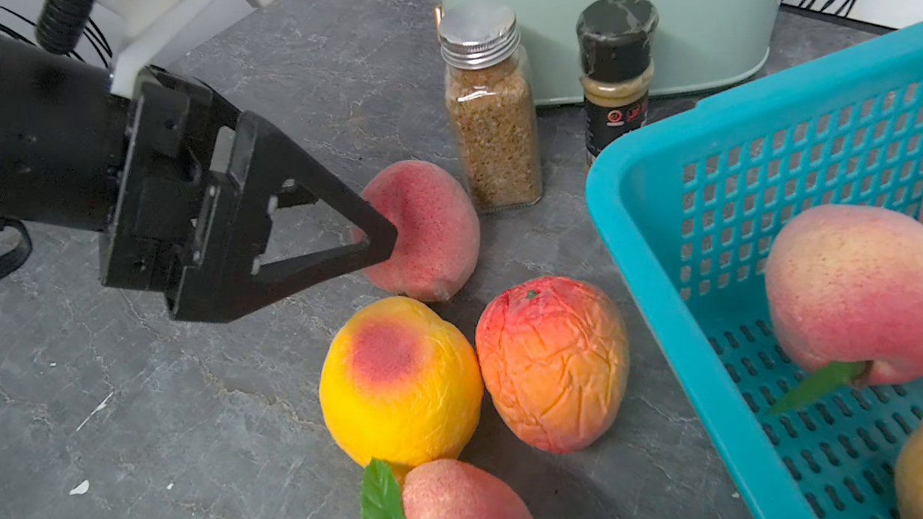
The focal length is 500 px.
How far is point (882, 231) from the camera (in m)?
0.20
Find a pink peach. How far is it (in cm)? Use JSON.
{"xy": [869, 292], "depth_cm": 19.1}
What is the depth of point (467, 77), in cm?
27.3
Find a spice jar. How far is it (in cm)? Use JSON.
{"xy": [490, 92], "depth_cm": 27.6}
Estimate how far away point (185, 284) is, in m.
0.16
